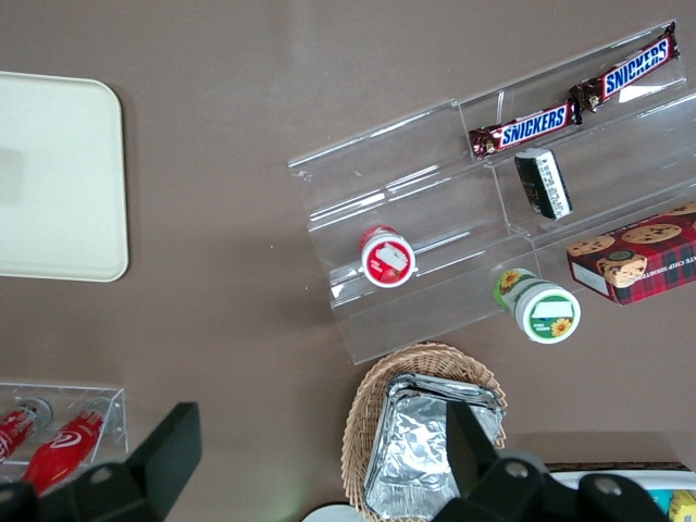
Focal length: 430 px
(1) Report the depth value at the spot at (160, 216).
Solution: approx. 22.9 in
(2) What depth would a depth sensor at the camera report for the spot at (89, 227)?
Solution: approx. 22.8 in
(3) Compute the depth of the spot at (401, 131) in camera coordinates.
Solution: approx. 21.8 in
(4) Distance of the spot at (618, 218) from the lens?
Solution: approx. 22.6 in
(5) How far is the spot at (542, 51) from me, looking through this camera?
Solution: approx. 21.4 in
